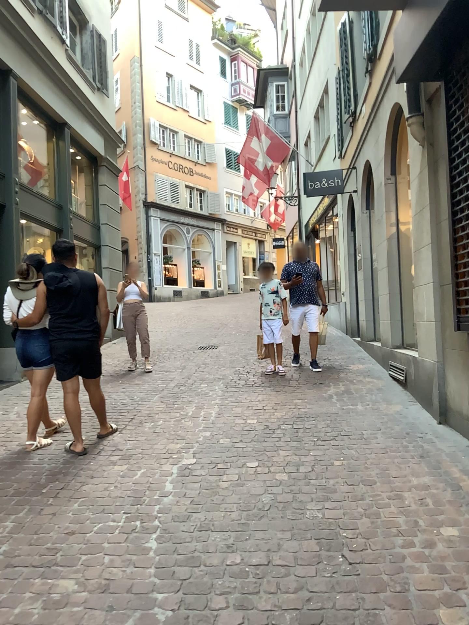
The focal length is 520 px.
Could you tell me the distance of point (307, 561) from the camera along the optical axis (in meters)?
2.32

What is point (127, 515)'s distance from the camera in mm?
2854

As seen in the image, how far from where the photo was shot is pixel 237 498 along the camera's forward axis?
300cm

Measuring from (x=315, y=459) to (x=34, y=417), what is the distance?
7.49ft

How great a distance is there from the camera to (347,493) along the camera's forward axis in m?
2.98

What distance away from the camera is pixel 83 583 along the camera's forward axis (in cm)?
224

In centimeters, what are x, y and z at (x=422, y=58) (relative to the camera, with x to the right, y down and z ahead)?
(136, -177, 373)

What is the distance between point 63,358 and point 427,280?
3.02 meters

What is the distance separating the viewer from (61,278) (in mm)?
3980

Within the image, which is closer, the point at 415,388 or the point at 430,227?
the point at 430,227

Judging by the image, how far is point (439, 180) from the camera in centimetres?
413

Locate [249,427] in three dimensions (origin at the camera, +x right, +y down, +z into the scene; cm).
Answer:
(13, 102, 436)

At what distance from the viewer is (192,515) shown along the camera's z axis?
9.22 ft

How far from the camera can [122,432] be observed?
4383 millimetres

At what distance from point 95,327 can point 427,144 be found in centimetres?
304

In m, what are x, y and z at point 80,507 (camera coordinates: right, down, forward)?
(-0.87, 1.16, 2.98)

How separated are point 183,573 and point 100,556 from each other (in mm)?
439

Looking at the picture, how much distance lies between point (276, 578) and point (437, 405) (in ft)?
8.46

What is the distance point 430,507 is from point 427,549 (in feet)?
1.35
